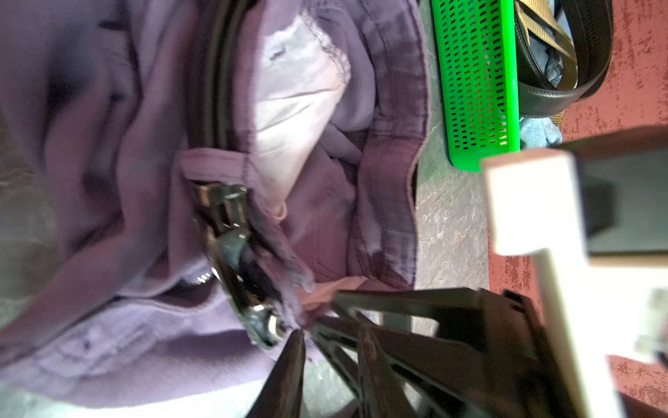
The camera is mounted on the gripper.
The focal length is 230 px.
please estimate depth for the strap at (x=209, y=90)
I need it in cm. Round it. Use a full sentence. Seen from the camera, the strap at (x=209, y=90) lies at a depth of 10 cm.
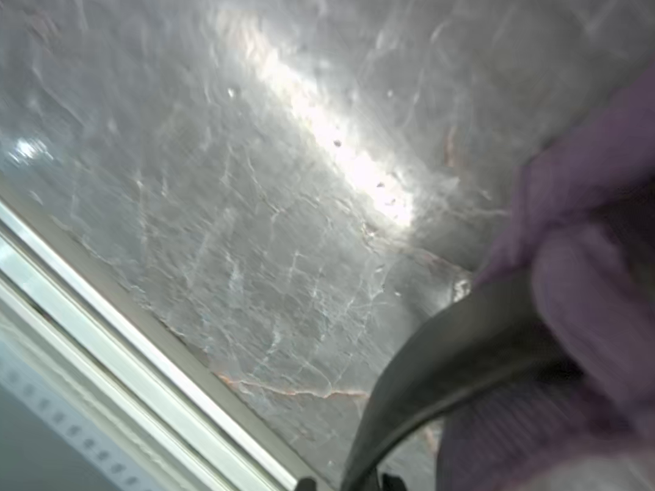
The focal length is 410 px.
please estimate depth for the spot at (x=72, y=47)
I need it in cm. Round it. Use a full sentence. Seen from the camera, the spot at (x=72, y=47) lies at a depth of 14 cm.
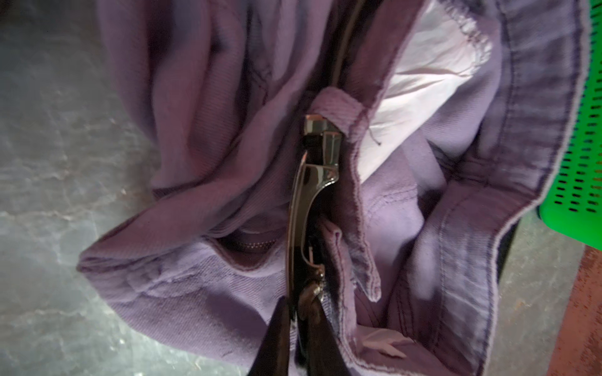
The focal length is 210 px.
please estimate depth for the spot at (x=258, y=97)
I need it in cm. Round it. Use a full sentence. Seen from the camera, the spot at (x=258, y=97) lies at a depth of 11 cm.
